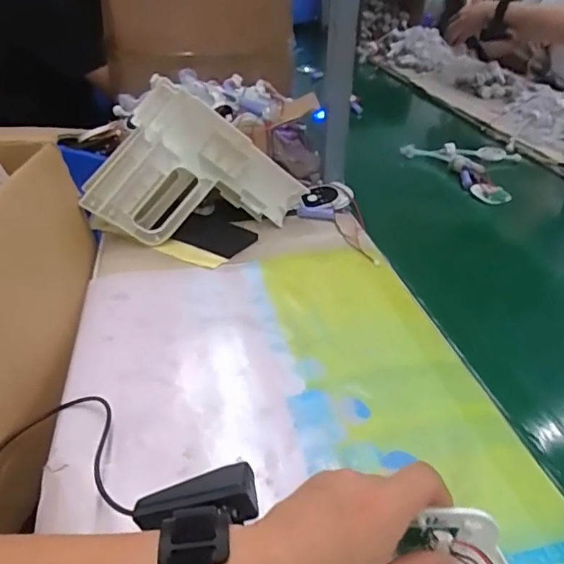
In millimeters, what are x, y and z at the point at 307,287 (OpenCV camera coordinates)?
(29, 6, 576)

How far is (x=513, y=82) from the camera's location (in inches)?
49.97

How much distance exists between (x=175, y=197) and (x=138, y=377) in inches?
11.47

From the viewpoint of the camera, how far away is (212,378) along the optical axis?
45.1 centimetres

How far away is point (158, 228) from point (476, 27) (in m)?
0.983

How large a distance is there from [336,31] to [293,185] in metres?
0.195

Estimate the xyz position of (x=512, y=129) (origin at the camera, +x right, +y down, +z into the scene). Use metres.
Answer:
(0.477, -0.315, 1.072)

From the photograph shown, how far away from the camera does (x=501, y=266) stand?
1656mm

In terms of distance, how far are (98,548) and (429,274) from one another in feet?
5.739

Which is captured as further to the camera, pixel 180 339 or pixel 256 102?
pixel 256 102

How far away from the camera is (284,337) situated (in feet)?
1.633

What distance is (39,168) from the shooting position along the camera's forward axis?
55.0 cm

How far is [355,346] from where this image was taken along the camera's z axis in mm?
487

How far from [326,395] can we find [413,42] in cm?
148.7

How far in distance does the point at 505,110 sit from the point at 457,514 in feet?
3.525

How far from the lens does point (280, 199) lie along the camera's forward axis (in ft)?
2.246

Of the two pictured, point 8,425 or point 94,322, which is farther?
point 94,322

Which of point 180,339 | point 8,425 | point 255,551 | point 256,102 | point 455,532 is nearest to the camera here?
point 255,551

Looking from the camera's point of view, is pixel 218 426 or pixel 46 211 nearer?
pixel 218 426

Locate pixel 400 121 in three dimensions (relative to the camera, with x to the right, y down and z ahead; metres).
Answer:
(0.405, -0.548, 1.772)

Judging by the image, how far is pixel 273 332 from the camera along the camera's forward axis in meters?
0.504

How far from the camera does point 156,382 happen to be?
0.451m

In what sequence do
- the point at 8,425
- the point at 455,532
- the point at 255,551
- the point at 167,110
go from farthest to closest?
1. the point at 167,110
2. the point at 8,425
3. the point at 455,532
4. the point at 255,551
